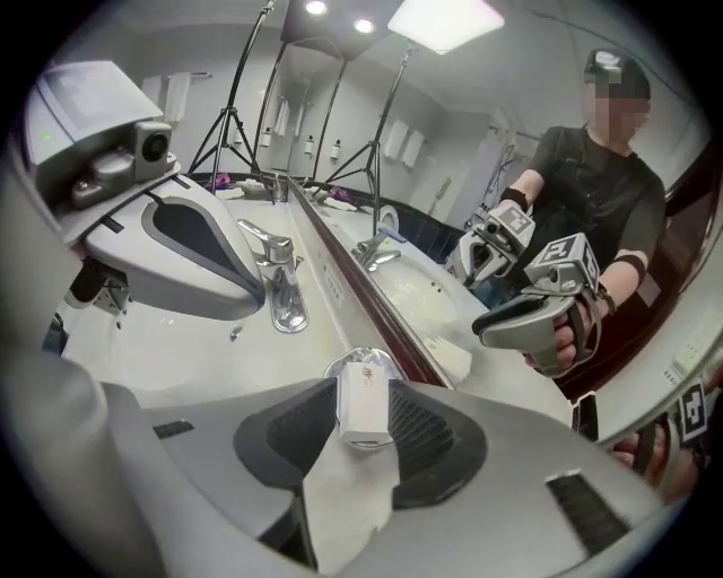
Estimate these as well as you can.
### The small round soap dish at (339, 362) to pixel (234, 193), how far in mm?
1131 mm.

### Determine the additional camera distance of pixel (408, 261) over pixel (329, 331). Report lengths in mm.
431 mm.

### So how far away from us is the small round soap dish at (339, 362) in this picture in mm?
183 mm.

